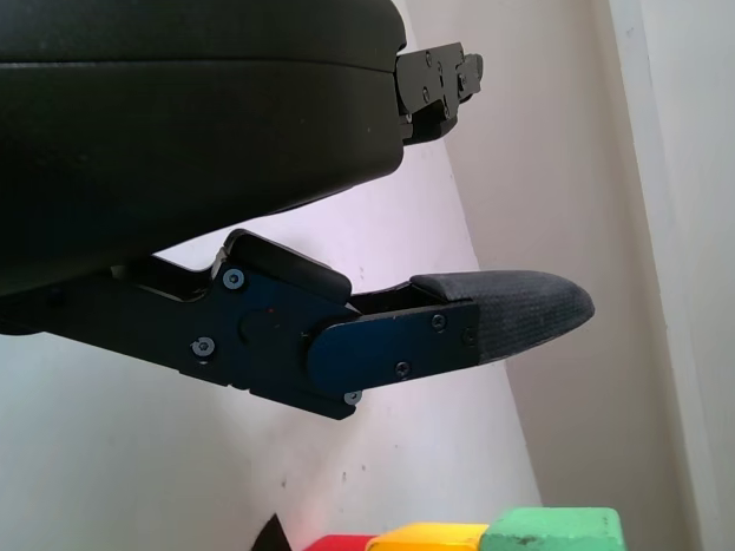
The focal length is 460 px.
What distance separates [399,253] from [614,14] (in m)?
0.33

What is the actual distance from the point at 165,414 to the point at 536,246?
0.51 m

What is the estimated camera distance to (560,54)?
0.49m

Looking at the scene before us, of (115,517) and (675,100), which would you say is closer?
(115,517)

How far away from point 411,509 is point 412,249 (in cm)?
20.6

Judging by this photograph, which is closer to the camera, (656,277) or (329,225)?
(329,225)

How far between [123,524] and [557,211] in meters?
0.53

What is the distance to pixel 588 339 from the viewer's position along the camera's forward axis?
0.60 m

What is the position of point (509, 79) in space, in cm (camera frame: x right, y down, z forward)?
(16.0, -22.1, 51.9)

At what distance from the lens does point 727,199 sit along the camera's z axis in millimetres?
501

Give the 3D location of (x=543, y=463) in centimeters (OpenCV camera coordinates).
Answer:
(26.0, 27.7, 68.5)

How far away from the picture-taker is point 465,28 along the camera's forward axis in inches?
20.23

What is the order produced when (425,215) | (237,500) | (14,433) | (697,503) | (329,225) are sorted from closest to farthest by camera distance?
(14,433)
(237,500)
(329,225)
(425,215)
(697,503)

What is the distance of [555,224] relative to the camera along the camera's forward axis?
56.0cm

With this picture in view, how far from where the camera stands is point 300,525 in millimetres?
217

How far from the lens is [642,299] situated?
0.56 m

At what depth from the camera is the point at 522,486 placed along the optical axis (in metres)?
0.61

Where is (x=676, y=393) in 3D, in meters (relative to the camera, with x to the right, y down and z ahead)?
(0.380, 0.145, 0.567)

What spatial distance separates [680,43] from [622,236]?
0.675 feet

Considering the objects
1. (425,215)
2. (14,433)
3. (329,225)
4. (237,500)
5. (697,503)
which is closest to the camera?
(14,433)

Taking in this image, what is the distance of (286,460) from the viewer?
0.22m

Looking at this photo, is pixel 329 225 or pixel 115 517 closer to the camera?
pixel 115 517

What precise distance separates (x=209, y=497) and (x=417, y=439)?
0.660 feet
